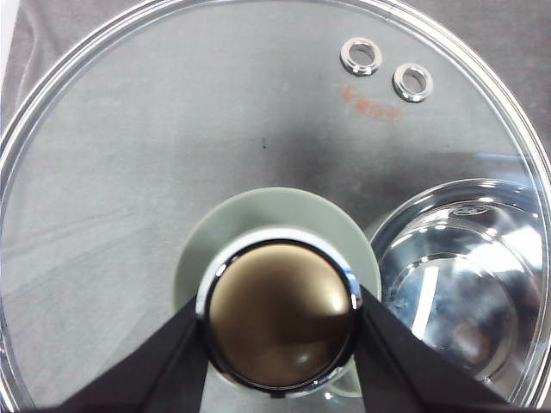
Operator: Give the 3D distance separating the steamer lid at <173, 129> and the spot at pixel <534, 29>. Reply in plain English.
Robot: Around 20.9 inches.
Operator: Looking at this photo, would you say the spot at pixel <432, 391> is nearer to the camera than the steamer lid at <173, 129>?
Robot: yes
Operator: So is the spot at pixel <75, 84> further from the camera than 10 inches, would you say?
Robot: yes
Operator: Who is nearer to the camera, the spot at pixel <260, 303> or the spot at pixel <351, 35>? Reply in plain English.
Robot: The spot at pixel <260, 303>, by the look of it.
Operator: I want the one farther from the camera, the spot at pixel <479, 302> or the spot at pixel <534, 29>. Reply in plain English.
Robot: Probably the spot at pixel <534, 29>.
